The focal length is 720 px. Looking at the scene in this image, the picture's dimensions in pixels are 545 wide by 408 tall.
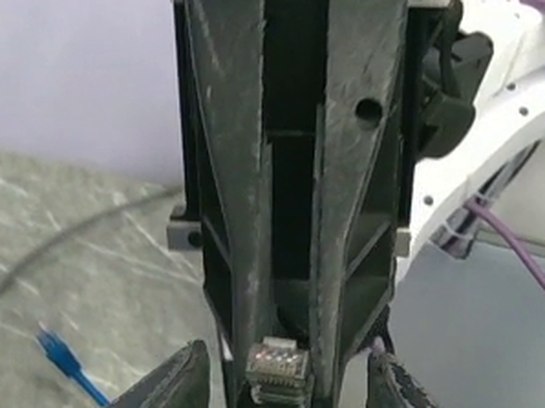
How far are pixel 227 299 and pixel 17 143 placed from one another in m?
0.548

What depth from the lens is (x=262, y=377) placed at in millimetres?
146

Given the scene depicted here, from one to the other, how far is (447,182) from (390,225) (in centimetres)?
26.6

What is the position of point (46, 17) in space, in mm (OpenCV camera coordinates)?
(-194, -159, 646)

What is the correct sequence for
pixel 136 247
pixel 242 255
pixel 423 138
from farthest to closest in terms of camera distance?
pixel 136 247 → pixel 423 138 → pixel 242 255

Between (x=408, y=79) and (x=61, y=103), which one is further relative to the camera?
(x=61, y=103)

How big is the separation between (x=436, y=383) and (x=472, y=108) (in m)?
0.339

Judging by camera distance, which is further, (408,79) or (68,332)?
(68,332)

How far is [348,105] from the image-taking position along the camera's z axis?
18.6 centimetres

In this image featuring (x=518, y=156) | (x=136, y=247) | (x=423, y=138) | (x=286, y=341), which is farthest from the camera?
(x=518, y=156)

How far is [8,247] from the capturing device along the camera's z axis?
0.569m

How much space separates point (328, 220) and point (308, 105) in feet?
0.155

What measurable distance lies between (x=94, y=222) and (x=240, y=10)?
47.0cm

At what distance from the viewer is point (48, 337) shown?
1.552 feet

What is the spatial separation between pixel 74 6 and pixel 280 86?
19.26 inches

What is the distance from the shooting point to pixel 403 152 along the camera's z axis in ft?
0.735

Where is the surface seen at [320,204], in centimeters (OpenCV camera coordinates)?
(1.2, 0.0, 17.6)

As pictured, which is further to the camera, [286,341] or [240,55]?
[240,55]

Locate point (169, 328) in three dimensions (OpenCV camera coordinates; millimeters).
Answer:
(-80, 97, 553)

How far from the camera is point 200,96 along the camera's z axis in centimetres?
19.0

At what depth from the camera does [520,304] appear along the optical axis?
782 mm

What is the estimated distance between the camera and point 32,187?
64.7 centimetres

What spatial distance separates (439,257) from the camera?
31.83 inches
